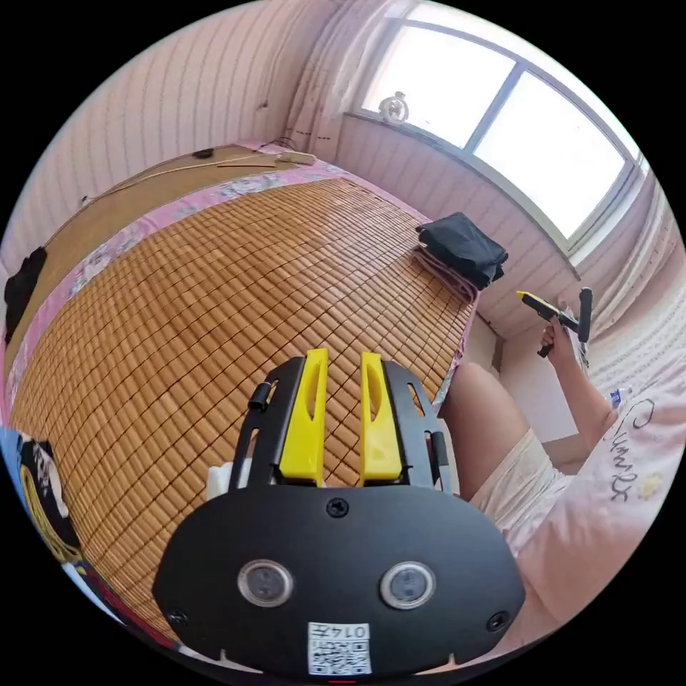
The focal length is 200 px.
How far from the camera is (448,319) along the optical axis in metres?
0.452

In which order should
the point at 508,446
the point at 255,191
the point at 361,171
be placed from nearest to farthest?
the point at 508,446 → the point at 255,191 → the point at 361,171

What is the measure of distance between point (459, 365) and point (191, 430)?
0.528 metres

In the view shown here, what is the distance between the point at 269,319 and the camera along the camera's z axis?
31.6 centimetres

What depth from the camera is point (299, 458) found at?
2.51 inches

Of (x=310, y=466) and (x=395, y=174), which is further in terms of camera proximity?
(x=395, y=174)

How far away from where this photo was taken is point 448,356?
0.402 m

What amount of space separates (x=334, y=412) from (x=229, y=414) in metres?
0.146

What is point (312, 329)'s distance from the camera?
330mm

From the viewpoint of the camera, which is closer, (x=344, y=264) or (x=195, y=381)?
(x=195, y=381)

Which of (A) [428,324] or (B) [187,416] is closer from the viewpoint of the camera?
(B) [187,416]

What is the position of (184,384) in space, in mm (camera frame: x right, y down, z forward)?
(-230, 48, 231)

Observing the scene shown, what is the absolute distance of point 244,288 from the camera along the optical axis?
0.330 m

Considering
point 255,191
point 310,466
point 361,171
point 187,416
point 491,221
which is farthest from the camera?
point 361,171

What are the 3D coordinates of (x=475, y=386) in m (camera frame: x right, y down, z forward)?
(0.273, 0.077, 0.368)

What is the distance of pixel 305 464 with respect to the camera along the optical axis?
2.44 inches

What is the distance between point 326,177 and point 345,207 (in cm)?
36.1

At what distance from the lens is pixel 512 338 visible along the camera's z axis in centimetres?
149.4

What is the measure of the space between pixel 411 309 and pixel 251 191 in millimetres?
673

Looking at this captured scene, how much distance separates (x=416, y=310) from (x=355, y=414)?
0.914 feet

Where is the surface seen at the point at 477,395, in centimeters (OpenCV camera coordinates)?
(27.1, 9.2, 35.5)

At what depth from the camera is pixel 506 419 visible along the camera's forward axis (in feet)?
0.973

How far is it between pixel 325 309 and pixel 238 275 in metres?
0.185
